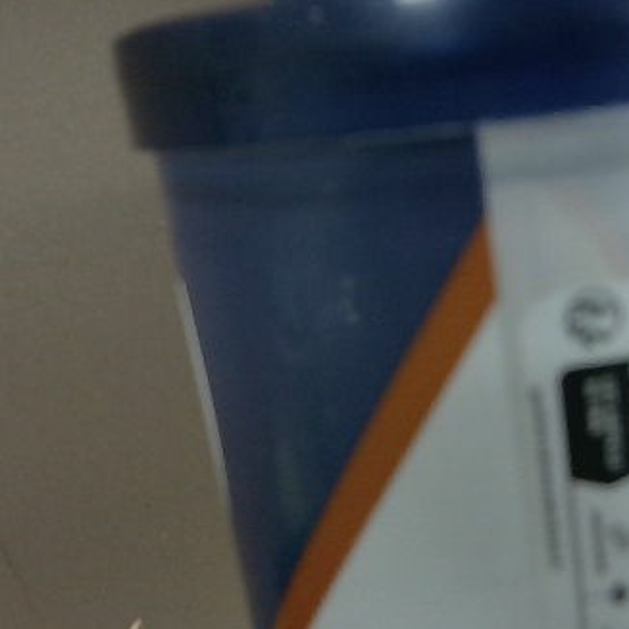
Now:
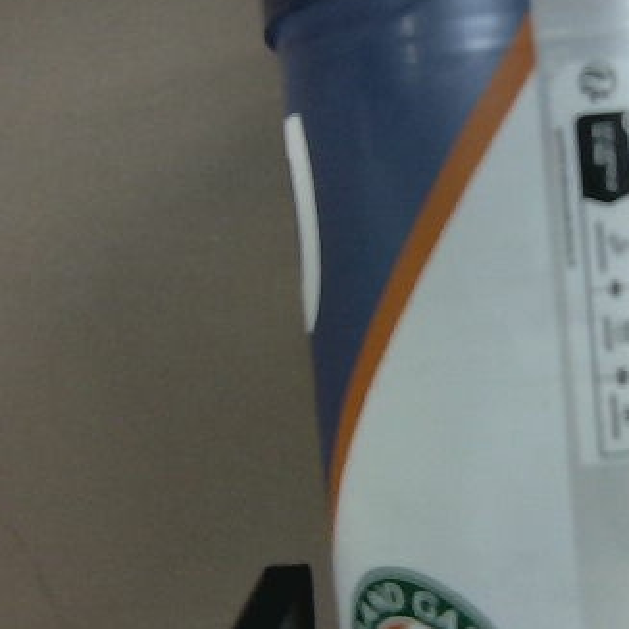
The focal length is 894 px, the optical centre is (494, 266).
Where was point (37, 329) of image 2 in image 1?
out of view
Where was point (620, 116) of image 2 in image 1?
moved
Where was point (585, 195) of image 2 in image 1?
moved
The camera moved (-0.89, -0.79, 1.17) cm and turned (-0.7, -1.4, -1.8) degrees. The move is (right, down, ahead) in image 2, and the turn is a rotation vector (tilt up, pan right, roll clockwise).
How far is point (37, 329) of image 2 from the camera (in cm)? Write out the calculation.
Match in image 1: out of view, so can't triangulate
Depth: about 16.5 cm
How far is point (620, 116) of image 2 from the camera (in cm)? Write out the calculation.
Match in image 1: it moved, so can't triangulate
Depth: about 9.9 cm
